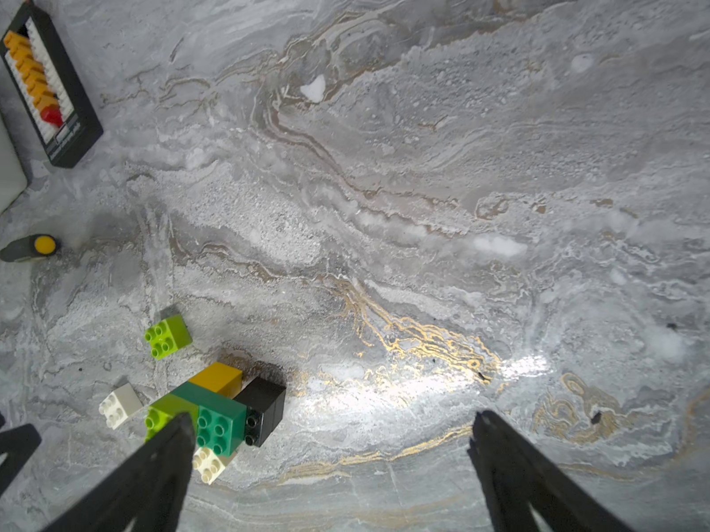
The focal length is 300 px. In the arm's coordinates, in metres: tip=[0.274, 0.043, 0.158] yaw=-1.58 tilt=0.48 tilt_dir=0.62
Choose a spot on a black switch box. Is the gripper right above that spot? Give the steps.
Black switch box: pixel (47, 88)
Spot straight below the gripper: (395, 314)
Error right in the image ≈ -0.359 m
Error up in the image ≈ 0.199 m
Image right, in the arm's axes = (cos(yaw), sin(yaw)) = (cos(-1.58), sin(-1.58)) = (-0.009, -1.000)
Image up, in the arm's axes = (-sin(yaw), cos(yaw)) = (1.000, -0.009)
Move = error right * image right + error up * image up = -0.359 * (-0.009, -1.000) + 0.199 * (1.000, -0.009) = (0.202, 0.357) m
Target = tip + move = (0.274, 0.043) + (0.202, 0.357) = (0.476, 0.400) m
Distance to move = sqrt(0.202^2 + 0.357^2) = 0.410 m
Lined up (within 0.02 m)? 0.410 >= 0.02, so no
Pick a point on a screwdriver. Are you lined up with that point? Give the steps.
Screwdriver: pixel (23, 249)
Spot straight below the gripper: (395, 314)
Error right in the image ≈ -0.411 m
Error up in the image ≈ 0.040 m
Image right, in the arm's axes = (cos(yaw), sin(yaw)) = (cos(-1.58), sin(-1.58)) = (-0.009, -1.000)
Image up, in the arm's axes = (-sin(yaw), cos(yaw)) = (1.000, -0.009)
Move = error right * image right + error up * image up = -0.411 * (-0.009, -1.000) + 0.040 * (1.000, -0.009) = (0.044, 0.411) m
Target = tip + move = (0.274, 0.043) + (0.044, 0.411) = (0.318, 0.454) m
Distance to move = sqrt(0.044^2 + 0.411^2) = 0.413 m
Lined up (within 0.02 m)? 0.413 >= 0.02, so no
